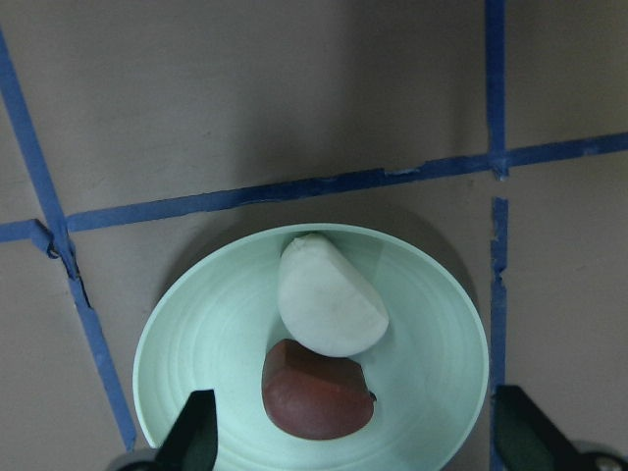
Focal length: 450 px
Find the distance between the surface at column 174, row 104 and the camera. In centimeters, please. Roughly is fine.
Estimated at 22 cm.
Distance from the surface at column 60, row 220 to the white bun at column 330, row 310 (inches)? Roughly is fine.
approx 6 in
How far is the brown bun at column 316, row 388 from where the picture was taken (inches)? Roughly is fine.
9 in or so.
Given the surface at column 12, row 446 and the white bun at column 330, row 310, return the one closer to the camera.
Pretty sure it's the white bun at column 330, row 310.
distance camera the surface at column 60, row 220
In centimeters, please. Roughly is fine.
It's roughly 24 cm from the lens.
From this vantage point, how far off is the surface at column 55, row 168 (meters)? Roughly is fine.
It's 0.23 m away.
